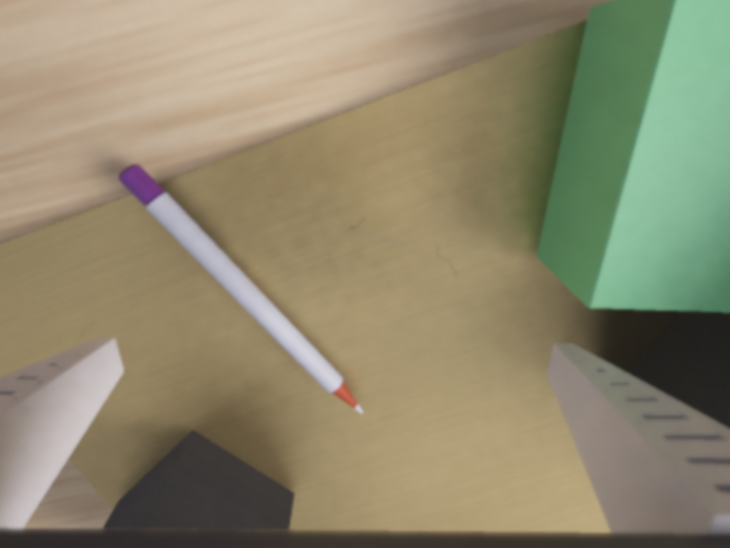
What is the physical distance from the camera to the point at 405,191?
0.434 ft

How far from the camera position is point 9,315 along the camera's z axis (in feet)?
0.484

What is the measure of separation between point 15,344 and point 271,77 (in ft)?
0.403

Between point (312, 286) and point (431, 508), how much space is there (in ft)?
0.374

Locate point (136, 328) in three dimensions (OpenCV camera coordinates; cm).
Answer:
(-7.6, 1.8, 15.0)

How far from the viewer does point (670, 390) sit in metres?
0.142

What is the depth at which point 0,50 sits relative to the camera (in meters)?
0.119

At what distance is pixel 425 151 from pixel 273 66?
4.8cm

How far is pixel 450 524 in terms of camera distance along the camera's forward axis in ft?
0.630

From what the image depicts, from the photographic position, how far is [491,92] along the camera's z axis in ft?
0.398

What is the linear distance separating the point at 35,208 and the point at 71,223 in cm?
1.2

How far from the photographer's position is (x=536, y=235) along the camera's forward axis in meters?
0.139

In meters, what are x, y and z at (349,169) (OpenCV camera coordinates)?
(-0.004, -0.031, 0.130)

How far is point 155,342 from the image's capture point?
153 mm

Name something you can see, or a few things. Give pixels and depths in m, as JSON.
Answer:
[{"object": "pen", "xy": [232, 279], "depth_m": 0.136}, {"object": "block", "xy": [685, 139], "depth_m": 0.092}]
